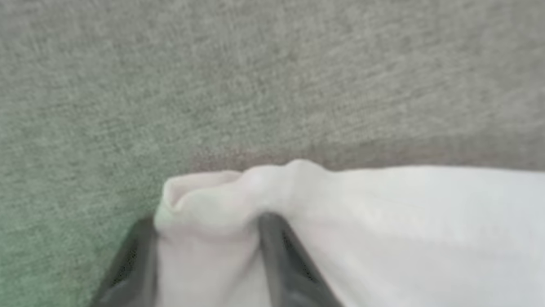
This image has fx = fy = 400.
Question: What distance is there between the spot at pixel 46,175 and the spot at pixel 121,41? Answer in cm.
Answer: ~4.0 cm.

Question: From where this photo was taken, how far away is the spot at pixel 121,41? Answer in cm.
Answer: ~10.1 cm.

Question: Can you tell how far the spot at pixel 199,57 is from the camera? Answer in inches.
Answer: ~4.2 in.

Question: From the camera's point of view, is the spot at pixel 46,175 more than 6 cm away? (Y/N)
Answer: Y.

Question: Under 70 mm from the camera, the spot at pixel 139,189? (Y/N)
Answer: N.

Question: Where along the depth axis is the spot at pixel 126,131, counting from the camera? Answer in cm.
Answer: ~10.2 cm.

